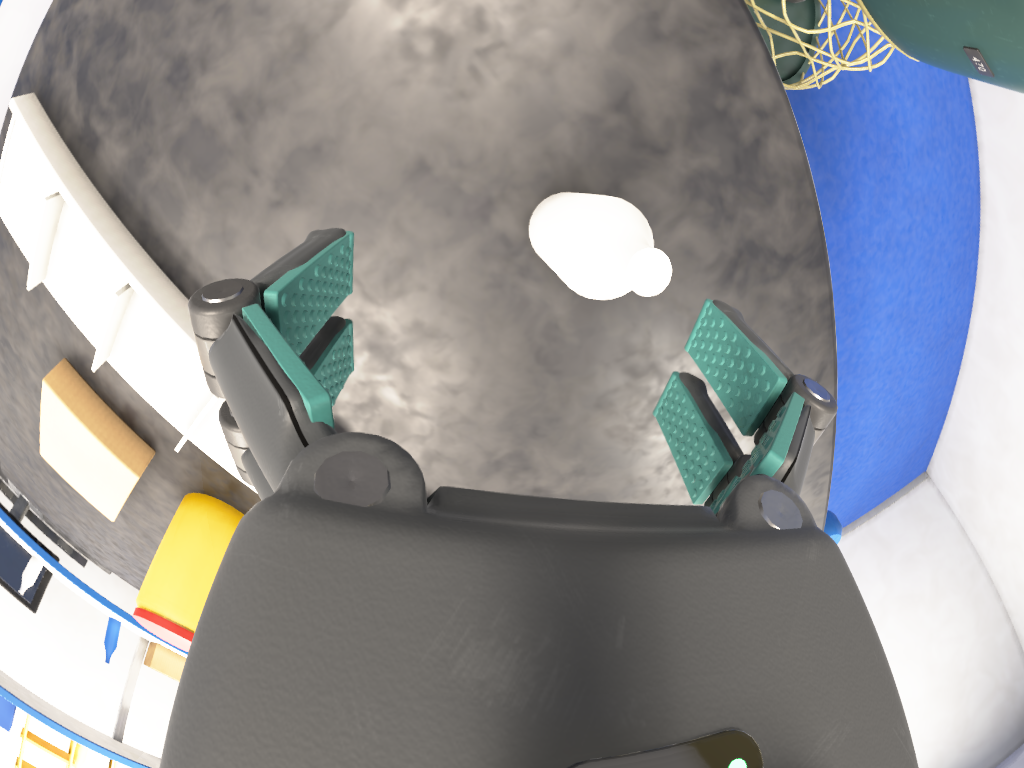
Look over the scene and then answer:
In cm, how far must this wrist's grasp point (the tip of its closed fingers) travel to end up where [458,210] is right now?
20.0

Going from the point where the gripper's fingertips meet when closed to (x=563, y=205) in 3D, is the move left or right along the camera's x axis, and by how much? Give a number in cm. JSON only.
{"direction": "right", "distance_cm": 2.6}

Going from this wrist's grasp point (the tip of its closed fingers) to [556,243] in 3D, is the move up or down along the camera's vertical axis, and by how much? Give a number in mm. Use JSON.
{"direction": "up", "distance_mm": 58}

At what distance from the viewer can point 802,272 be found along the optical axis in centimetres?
31.6

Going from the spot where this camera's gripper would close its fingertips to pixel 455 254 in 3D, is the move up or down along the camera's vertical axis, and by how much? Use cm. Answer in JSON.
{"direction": "up", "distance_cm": 8.6}

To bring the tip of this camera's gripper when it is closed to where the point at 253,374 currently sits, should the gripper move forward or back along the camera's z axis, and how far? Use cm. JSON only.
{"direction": "back", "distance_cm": 7.4}

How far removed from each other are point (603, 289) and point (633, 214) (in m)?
0.044

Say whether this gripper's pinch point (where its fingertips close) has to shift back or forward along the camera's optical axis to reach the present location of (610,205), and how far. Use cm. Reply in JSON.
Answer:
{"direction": "forward", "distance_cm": 6.2}

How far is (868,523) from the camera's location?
2.555 metres

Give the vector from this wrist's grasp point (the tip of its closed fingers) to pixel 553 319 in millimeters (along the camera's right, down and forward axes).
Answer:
(32, -39, 218)

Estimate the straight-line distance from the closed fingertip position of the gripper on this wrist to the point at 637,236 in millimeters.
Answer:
88

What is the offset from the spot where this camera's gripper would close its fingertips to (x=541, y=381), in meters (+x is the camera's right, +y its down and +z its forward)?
(0.024, 0.015, 0.258)

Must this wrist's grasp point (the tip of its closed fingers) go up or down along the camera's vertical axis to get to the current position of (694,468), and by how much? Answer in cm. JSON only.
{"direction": "down", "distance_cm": 4.4}

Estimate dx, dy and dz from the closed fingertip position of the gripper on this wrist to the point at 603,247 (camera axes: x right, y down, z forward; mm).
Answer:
(39, -47, 49)

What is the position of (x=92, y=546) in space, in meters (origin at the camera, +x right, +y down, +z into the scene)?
(-1.439, 0.557, 0.743)

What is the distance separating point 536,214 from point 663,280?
0.469 feet

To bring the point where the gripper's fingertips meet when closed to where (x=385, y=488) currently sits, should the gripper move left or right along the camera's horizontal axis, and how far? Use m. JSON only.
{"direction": "left", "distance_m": 0.017}

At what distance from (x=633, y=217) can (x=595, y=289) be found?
4.4 centimetres

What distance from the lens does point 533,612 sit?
0.030 meters

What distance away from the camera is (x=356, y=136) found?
24.3cm
